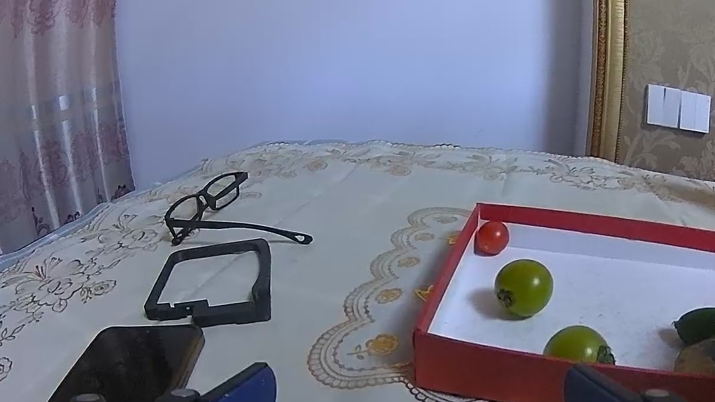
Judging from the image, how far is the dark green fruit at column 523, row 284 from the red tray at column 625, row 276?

Somewhere around 11.0 cm.

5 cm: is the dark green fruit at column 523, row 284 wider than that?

Nope

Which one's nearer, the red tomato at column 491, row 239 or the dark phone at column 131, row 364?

That would be the dark phone.

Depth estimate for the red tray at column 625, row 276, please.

30.5 cm from the camera.

